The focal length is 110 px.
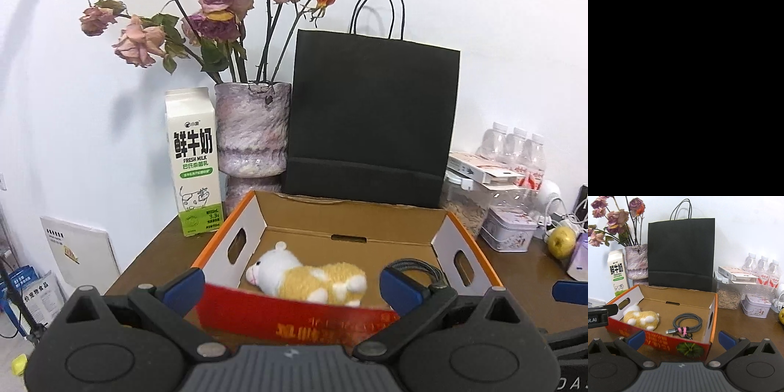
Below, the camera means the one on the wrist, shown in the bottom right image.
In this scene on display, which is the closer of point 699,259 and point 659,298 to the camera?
point 699,259

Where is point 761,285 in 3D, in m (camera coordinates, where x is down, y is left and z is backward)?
(-0.043, -0.317, -0.399)

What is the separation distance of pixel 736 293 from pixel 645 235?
19.30 inches

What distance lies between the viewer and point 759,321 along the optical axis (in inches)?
13.58

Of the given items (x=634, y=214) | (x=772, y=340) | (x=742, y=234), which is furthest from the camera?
(x=742, y=234)

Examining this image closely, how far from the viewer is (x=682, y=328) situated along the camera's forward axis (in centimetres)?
28.9

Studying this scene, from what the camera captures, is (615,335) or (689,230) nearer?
(615,335)

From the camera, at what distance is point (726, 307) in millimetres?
416

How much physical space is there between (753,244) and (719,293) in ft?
0.877

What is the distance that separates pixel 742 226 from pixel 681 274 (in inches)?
13.29

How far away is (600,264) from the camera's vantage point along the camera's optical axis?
2.029ft

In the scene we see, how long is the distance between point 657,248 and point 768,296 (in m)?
0.507

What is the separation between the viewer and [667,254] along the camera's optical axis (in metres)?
0.390

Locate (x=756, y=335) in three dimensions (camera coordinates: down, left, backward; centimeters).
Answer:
(12.4, -22.5, -28.8)

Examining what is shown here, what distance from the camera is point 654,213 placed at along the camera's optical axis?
16.43 inches

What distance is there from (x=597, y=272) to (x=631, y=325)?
754 mm

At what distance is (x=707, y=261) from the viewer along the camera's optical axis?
0.354m

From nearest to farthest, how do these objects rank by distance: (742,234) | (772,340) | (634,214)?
(772,340) → (634,214) → (742,234)

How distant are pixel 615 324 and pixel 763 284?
1.799ft

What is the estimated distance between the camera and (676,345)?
21.0cm

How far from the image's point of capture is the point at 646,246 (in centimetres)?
40.3

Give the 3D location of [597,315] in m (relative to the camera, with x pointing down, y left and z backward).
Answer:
(0.024, 0.113, -0.107)

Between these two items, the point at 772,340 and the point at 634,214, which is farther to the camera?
the point at 634,214
